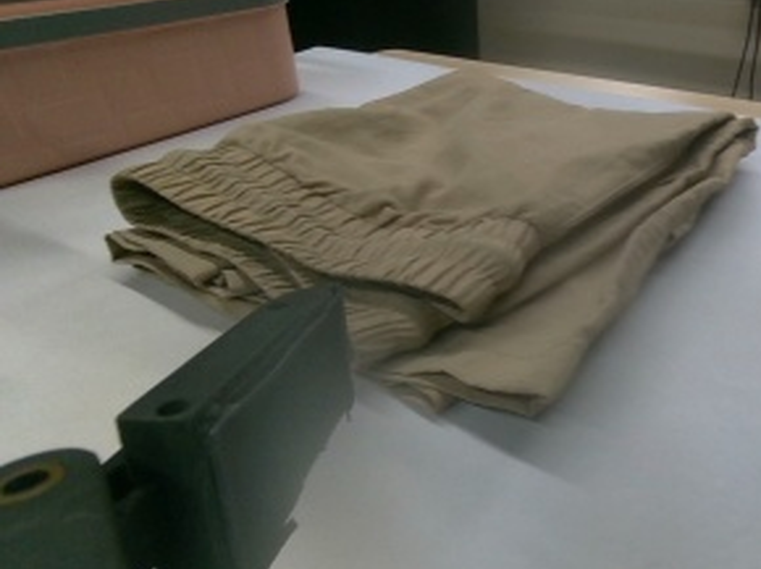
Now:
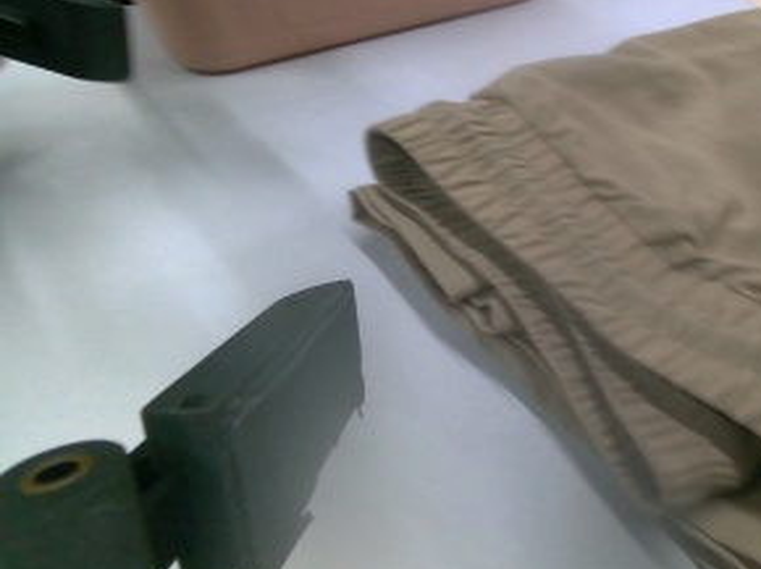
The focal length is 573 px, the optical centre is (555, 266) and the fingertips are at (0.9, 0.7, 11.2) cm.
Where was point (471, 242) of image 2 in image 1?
[207, 238]
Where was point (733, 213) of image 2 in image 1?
[431, 188]
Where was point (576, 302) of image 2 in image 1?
[288, 250]
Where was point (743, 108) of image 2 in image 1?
[451, 130]
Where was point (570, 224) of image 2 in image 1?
[289, 210]
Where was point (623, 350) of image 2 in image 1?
[322, 270]
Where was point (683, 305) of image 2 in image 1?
[377, 241]
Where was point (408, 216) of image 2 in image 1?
[157, 239]
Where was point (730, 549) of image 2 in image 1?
[413, 374]
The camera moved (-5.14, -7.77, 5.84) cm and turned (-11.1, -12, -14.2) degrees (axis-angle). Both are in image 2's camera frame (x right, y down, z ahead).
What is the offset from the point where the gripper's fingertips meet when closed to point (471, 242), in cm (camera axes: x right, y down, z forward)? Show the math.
Match in image 1: (207, 238)
Lens distortion: small
With the camera's turn undone = (207, 238) rotated by (11.1, 12, 14.2) degrees = (373, 66)
Shift in y = 66 − 242 = -176 px
Pixels from centre = 66 − 266 = -200 px
Depth = (focal length × move down − pixels from centre × move ahead) / shift = (573 × (-7.77) − (-200) × 5.84) / (-176) = (-4452.21 − (-1168)) / (-176) = -3284.21 / (-176) = 18.7 cm
Right of the camera = (x − centre x) × depth / focal length = (471 − 555) × 18.7 / 573 = -2.7 cm
Down from the camera = (y − centre y) × depth / focal length = (242 − 266) × 18.7 / 573 = -0.8 cm
Offset = (right, down, depth) − fingertips = (-2.7, -0.8, 18.7) − (0.9, 0.7, 11.2) = (-3.6, -1.5, 7.5) cm
Between the fingers? no
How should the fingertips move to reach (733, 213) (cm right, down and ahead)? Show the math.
Match in image 1: (431, 188)
Lens distortion: small
With the camera's turn undone = (431, 188) rotated by (11.1, 12, 14.2) degrees = (586, 59)
Shift in y = 59 − 213 = -154 px
Pixels from centre = 59 − 266 = -207 px
Depth = (focal length × move down − pixels from centre × move ahead) / shift = (573 × (-7.77) − (-207) × 5.84) / (-154) = (-4452.21 − (-1208.88)) / (-154) = -3243.33 / (-154) = 21.1 cm
Right of the camera = (x − centre x) × depth / focal length = (733 − 555) × 21.1 / 573 = 6.6 cm
Down from the camera = (y − centre y) × depth / focal length = (213 − 266) × 21.1 / 573 = -2.0 cm
Offset = (right, down, depth) − fingertips = (6.6, -2.0, 21.1) − (0.9, 0.7, 11.2) = (5.7, -2.7, 9.9) cm
Between the fingers? no
